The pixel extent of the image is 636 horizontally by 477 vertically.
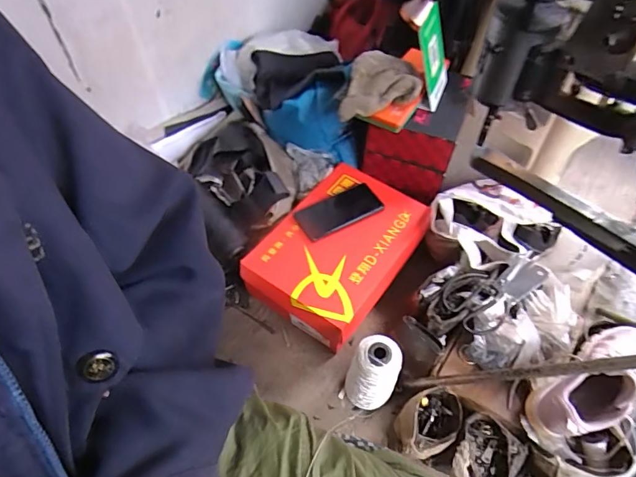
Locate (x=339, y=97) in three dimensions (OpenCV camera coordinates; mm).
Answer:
(39, -258, 810)

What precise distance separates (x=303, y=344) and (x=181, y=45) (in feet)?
1.87

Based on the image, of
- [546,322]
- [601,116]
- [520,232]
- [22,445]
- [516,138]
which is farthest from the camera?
[516,138]

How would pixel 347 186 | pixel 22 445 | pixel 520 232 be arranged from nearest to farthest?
pixel 22 445 < pixel 520 232 < pixel 347 186

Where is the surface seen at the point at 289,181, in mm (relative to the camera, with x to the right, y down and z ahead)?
(-52, -105, 818)

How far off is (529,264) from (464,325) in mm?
159

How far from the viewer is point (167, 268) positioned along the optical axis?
0.29 m

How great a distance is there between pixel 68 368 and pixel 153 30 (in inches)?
26.16

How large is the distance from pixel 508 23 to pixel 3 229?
361 millimetres

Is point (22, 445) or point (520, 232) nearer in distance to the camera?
point (22, 445)

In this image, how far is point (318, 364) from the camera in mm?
742

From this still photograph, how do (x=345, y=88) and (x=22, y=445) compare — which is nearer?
(x=22, y=445)

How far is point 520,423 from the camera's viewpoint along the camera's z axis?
62.4 cm

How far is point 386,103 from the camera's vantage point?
764 mm

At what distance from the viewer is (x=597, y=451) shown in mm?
581

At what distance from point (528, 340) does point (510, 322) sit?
0.148 feet

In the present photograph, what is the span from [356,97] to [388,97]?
0.06m

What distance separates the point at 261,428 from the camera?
31.7 centimetres

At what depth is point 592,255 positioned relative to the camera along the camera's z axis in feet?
2.63

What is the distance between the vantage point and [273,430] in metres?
0.32

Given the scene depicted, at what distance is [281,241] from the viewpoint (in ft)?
2.47

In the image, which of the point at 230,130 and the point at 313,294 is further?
the point at 230,130

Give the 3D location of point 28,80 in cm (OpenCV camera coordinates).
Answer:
(-13.0, -7.1, 20.6)
